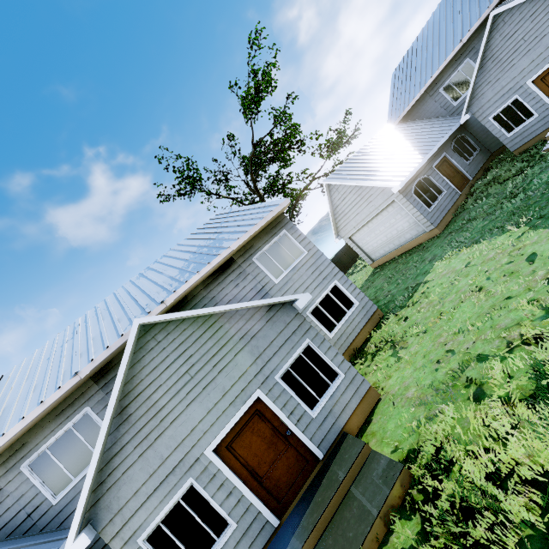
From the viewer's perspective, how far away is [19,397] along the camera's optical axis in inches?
340

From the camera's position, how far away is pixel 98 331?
995 centimetres

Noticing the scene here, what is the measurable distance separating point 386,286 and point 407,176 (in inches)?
226

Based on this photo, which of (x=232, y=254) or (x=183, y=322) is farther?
(x=232, y=254)

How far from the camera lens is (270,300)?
23.2 feet

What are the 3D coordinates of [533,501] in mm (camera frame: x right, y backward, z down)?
(3405, -3602, 2977)

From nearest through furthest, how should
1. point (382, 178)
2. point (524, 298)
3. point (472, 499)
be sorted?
point (472, 499) < point (524, 298) < point (382, 178)

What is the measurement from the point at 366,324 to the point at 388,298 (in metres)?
2.36

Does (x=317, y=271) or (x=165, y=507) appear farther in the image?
(x=317, y=271)

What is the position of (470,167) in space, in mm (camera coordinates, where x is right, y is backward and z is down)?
(11626, -16281, -6334)

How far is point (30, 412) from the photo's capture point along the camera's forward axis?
7332 mm

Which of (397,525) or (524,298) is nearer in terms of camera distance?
(397,525)

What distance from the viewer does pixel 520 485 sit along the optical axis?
3852 mm

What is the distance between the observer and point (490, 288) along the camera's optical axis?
7430 mm

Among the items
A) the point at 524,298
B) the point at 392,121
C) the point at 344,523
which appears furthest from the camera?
the point at 392,121

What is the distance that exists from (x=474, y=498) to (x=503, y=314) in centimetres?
404

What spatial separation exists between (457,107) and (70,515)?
25473mm

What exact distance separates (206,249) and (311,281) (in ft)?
15.0

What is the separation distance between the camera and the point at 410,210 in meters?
14.5

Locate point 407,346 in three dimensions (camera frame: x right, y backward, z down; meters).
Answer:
(4.06, -8.41, 2.20)

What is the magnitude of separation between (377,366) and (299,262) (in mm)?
4818

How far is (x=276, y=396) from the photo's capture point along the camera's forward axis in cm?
670

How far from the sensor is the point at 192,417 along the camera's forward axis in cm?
613
